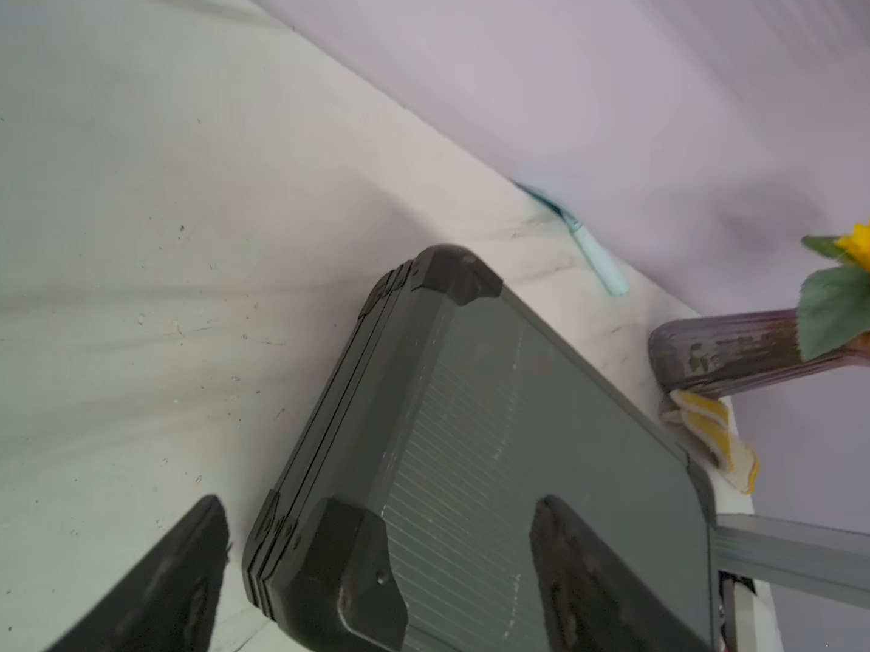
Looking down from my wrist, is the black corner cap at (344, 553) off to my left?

yes

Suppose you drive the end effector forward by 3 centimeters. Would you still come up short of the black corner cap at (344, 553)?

yes

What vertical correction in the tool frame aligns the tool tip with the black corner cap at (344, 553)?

8.3 centimeters down

